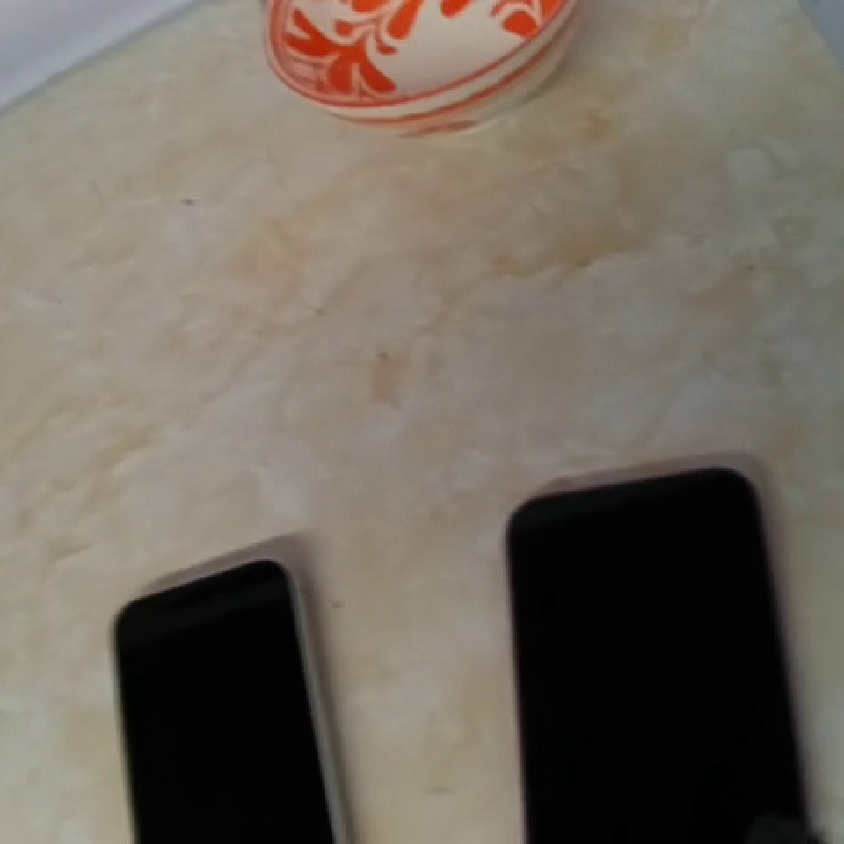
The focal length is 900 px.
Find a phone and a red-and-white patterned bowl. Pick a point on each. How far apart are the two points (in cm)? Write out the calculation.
Phone: pixel (654, 711), depth: about 21.7 cm
Red-and-white patterned bowl: pixel (401, 65), depth: about 32.2 cm
Gap across the image: about 21.5 cm
Depth gap = 32.2 - 21.7 = 10.5 cm
Total distance = sqrt(gap across the image^2 + depth gap^2) = sqrt(21.5^2 + 10.5^2) = 23.9 cm
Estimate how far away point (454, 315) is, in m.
0.292
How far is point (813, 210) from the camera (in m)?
0.251
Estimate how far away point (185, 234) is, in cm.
35.9
